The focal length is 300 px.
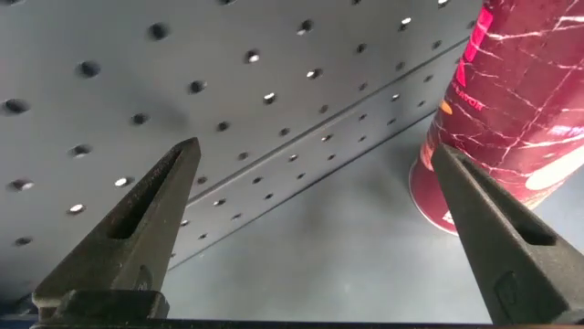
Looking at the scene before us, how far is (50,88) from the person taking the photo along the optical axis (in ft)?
0.299

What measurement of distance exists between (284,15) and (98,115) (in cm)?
7.6

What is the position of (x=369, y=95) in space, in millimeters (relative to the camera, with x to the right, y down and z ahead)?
(44, -41, 172)

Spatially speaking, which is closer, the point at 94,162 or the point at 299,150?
the point at 94,162

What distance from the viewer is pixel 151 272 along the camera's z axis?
0.086 metres

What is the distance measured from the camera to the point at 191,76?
11.1 centimetres

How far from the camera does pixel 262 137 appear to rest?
0.504 ft

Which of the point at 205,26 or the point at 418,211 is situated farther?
the point at 418,211

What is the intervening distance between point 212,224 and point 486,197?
0.488 feet

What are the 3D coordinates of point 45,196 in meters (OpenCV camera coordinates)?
(-0.098, 0.011, 0.117)

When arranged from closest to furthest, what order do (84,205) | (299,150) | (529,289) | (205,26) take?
(529,289), (205,26), (84,205), (299,150)

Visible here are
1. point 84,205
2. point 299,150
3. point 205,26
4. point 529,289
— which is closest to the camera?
point 529,289

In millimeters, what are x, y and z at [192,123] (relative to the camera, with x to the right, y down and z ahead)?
(-42, -18, 127)

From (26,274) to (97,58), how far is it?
12.1 cm

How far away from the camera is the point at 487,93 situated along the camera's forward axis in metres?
0.103

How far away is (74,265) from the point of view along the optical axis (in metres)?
0.070

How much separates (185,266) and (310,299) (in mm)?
88

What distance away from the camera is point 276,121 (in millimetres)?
150

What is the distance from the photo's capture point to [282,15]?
0.363 ft

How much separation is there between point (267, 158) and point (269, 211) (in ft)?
0.183

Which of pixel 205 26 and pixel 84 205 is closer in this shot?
pixel 205 26

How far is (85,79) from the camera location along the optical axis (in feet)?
0.309
